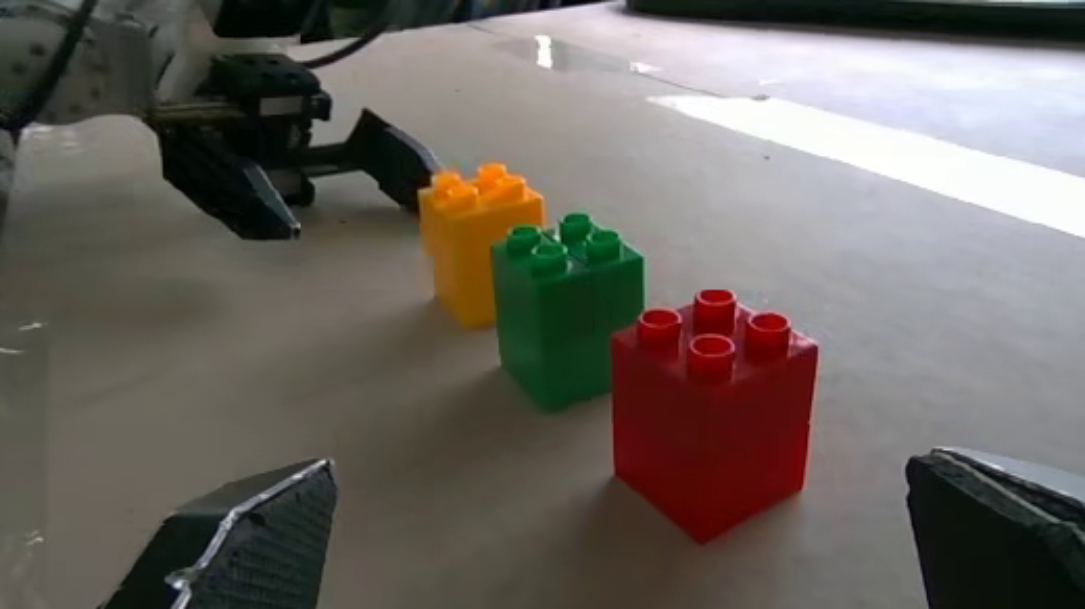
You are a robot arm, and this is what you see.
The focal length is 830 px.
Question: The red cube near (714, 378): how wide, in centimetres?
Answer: 4

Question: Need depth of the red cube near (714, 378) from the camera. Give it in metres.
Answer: 0.16

